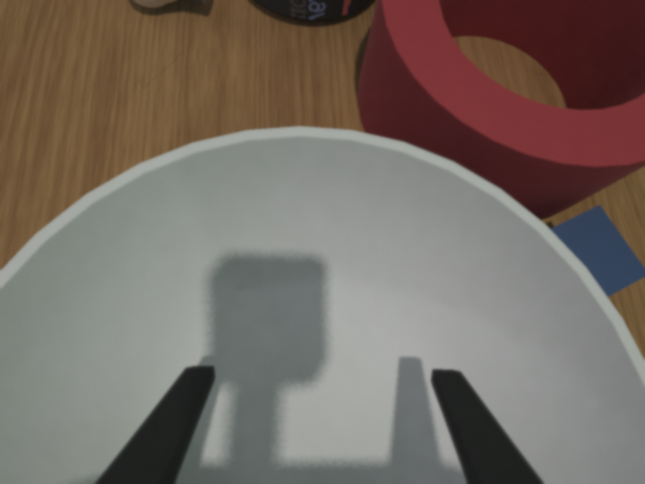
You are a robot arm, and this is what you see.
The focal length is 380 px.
forward gap from the fingertips along the tool axis to the roll of tape at (499, 122)	1.2 in
fingertip-to-bowl at (310, 321) distance	1.3 in
move to the spot at pixel (642, 125) in tool frame	right 3.6 in, up 2.4 in, forward 1.4 in
gripper line to the roll of tape at (499, 122), vertical (wrist cam)	up 2.4 in
the roll of tape at (499, 122) lateral offset from jaws	right 1.9 in
sideways alignment to the spot at pixel (47, 157)	left 4.2 in
gap fingertips the spot at pixel (103, 90)	5.7 in
